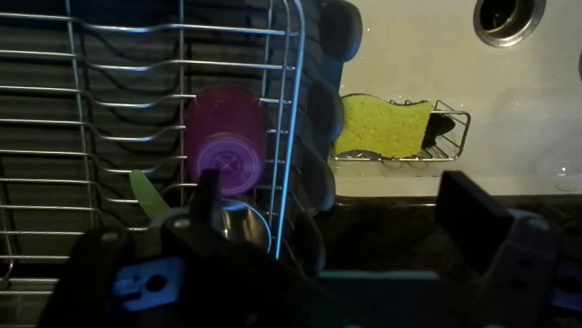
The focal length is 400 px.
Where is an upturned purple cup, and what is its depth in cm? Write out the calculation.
Position in the image: (226, 151)
Edges: (184, 141), (266, 141)
Size in pixels = 266 - 184 = 82 px
Real size ≈ 6.5 cm
Depth = focal length · real size / size in pixels = 400 · 6.5 / 82 = 31.7 cm
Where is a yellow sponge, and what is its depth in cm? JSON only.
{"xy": [384, 126], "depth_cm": 50.0}
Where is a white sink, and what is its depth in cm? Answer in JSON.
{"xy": [402, 24], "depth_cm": 62.2}
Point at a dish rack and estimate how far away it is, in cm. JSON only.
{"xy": [82, 121], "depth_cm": 37.3}
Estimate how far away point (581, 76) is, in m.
0.68
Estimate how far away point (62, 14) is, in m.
0.34
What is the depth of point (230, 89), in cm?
36.0
